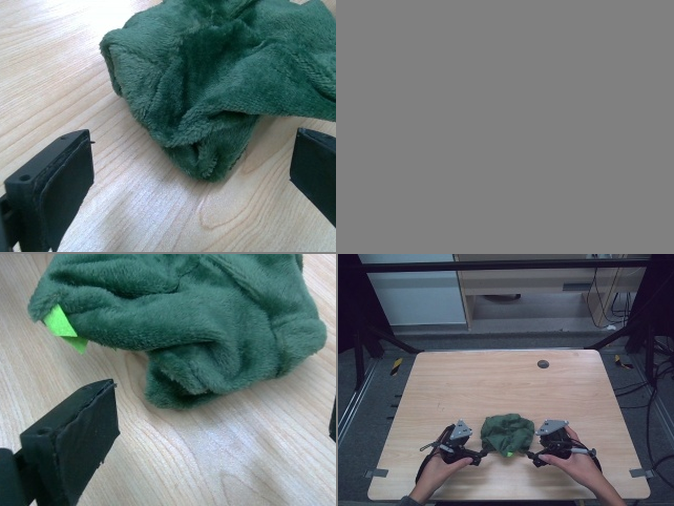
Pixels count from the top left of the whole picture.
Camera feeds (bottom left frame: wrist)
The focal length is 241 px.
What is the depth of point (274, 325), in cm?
12.9
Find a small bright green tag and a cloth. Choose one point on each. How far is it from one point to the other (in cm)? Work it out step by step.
Small bright green tag: at (64, 328), depth ≈ 11.3 cm
Cloth: at (190, 313), depth ≈ 11.4 cm
Gap across the image ≈ 6.0 cm
Depth gap = 11.4 - 11.3 = 0.1 cm
Straight-line distance = √(gap across the image² + depth gap²) = √(6.0² + 0.1²) = 6.0 cm
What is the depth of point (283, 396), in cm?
15.4
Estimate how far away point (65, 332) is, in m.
0.113
